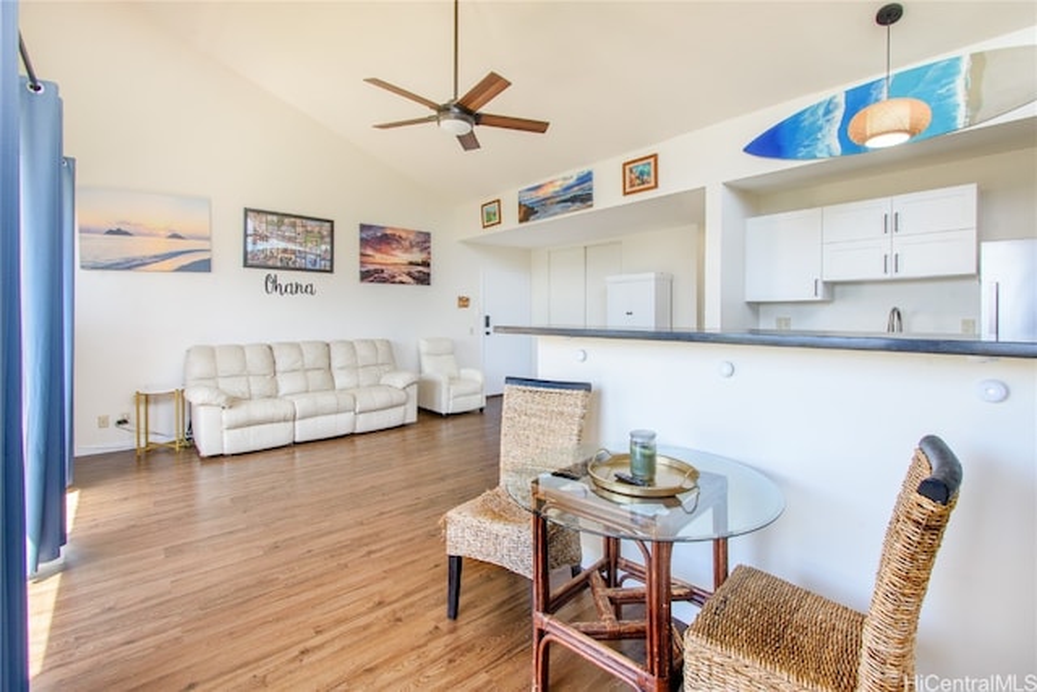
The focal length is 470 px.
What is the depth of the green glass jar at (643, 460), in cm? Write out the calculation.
Opposite edges: (643, 429), (643, 485)
Actual span ≈ 17.1 cm
Span in the image = 485 - 429 = 56 px
Distance from the camera = focal length × actual span / span in the image = 470 × 17.1 / 56 = 143.5 cm
